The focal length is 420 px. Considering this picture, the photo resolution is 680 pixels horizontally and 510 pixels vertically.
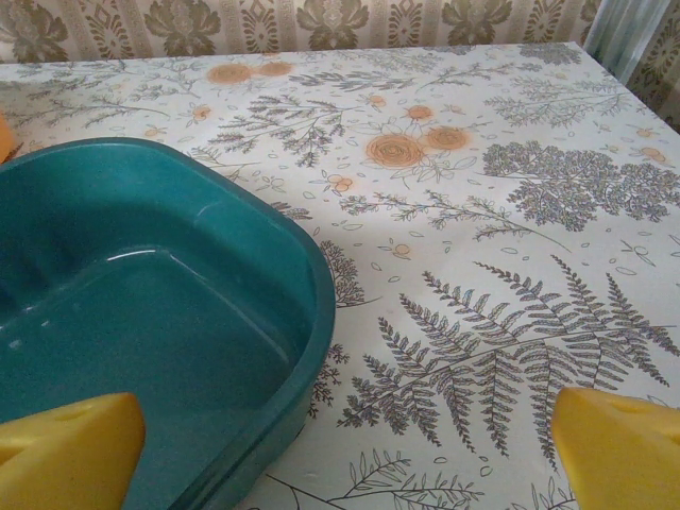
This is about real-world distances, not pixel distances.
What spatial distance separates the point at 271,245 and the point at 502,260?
0.13 meters

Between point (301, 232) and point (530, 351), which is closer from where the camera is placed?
point (301, 232)

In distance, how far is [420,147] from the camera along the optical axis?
0.960 feet

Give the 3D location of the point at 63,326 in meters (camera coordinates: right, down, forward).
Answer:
(-0.130, 0.034, 0.191)

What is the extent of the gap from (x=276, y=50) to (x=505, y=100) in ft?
0.75

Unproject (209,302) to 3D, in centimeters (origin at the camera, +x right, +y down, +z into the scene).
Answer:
(-6.4, 2.3, 20.0)

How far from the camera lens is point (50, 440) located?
0.07m

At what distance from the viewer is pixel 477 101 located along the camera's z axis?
33.6 cm

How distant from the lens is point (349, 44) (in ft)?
1.37

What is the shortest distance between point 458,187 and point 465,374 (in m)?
0.13

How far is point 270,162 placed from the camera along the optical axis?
281mm

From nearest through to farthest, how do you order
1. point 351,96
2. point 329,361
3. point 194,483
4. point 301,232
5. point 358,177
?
point 194,483
point 301,232
point 329,361
point 358,177
point 351,96

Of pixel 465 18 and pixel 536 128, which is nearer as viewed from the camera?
pixel 536 128

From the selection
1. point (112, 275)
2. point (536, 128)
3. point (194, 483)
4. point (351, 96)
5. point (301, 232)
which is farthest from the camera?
point (351, 96)

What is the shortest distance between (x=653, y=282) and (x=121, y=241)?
0.28 m

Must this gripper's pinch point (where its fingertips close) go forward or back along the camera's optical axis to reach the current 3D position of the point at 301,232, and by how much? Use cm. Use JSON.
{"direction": "forward", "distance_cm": 5.2}

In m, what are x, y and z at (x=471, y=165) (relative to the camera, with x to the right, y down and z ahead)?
(0.086, -0.060, 0.279)

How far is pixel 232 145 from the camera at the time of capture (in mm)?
295

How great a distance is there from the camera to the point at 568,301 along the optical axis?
0.20 meters

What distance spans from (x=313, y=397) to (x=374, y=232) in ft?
0.33

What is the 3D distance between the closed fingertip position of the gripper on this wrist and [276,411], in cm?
2.1

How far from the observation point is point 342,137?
30.1 centimetres

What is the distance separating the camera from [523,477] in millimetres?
153

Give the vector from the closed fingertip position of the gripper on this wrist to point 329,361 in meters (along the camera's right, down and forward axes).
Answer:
(-0.007, 0.012, 0.091)

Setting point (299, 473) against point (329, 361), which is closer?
point (299, 473)

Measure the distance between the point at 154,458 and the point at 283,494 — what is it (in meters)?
0.05

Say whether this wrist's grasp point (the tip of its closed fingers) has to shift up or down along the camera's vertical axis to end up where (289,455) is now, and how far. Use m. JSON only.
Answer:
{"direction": "down", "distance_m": 0.041}
